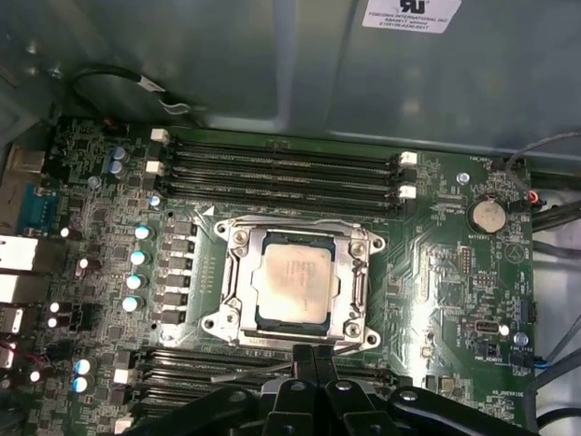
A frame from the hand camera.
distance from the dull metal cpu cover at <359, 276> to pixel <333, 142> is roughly 8 cm
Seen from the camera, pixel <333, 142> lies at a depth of 23 cm.
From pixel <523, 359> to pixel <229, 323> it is 17 cm.
